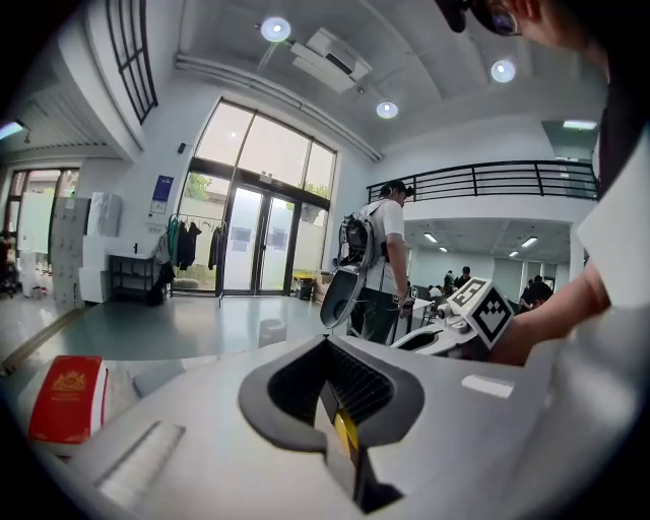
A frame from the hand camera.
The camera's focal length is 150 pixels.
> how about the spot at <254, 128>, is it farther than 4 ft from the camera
yes
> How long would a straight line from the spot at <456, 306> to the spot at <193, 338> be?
The segment joining the spot at <456, 306> and the spot at <193, 338> has a length of 7.3 ft.
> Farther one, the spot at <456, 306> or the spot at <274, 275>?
Measured from the camera, the farther of the spot at <456, 306> and the spot at <274, 275> is the spot at <274, 275>.
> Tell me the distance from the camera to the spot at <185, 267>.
The spot at <185, 267> sits 6.5 ft from the camera.
